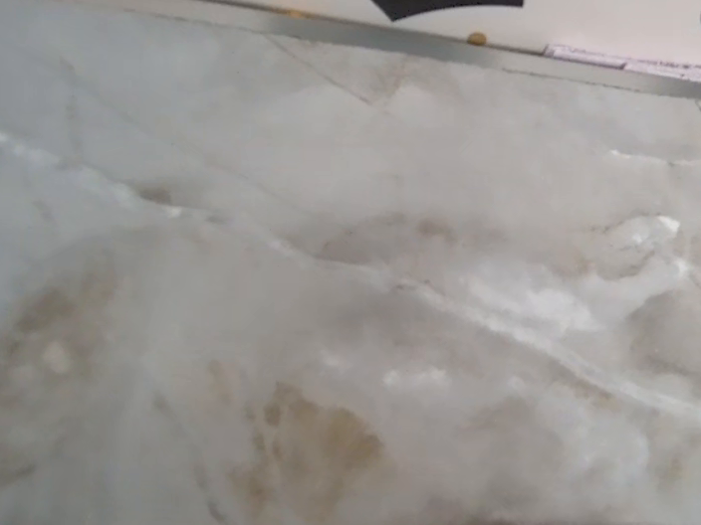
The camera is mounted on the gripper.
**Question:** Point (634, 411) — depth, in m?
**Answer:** 0.113

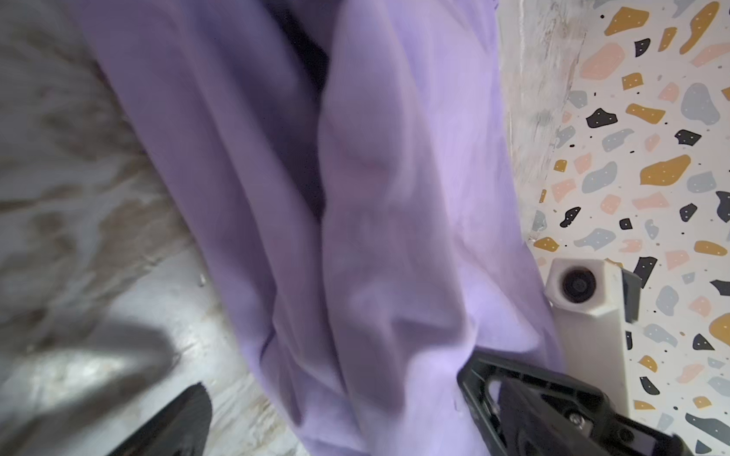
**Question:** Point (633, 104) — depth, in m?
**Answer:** 0.515

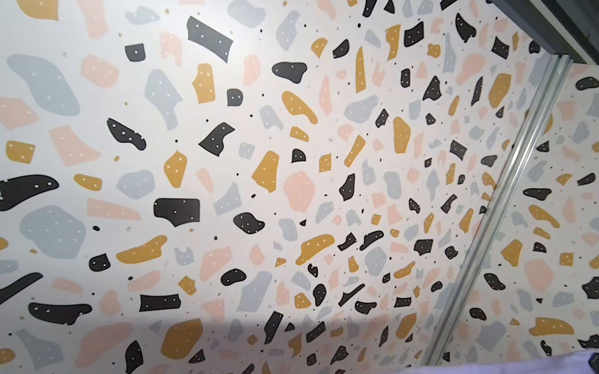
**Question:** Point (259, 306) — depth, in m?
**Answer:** 0.542

